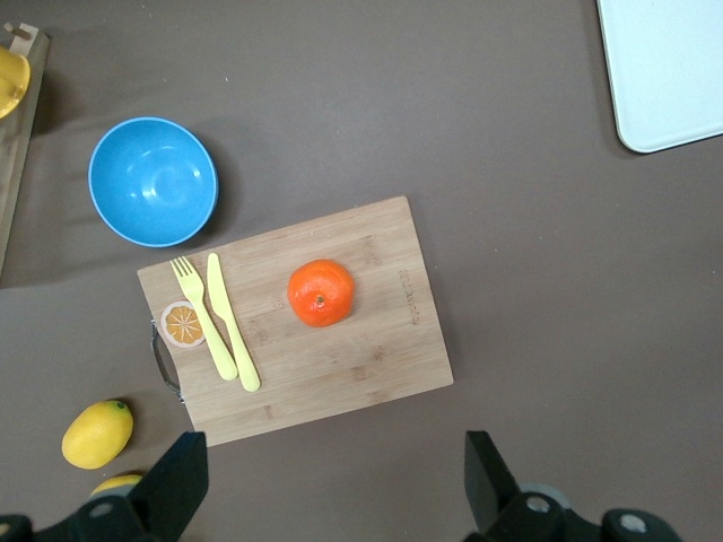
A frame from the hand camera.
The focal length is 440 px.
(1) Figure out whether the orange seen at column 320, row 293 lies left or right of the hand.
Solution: From what I can see, left.
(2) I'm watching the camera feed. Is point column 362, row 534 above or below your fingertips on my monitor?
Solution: Point column 362, row 534 appears below the fingertips in the shot.
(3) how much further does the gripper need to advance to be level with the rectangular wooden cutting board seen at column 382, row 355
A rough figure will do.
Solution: It's 37 cm.
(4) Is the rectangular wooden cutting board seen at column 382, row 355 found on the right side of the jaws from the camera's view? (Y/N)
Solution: Y
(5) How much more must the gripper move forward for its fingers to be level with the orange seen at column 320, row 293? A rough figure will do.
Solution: About 31 cm.
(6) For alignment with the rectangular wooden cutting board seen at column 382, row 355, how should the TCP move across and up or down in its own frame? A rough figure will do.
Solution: The gripper should go 3 cm right and 7 cm down.
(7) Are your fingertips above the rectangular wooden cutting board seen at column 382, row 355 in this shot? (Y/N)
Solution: N.
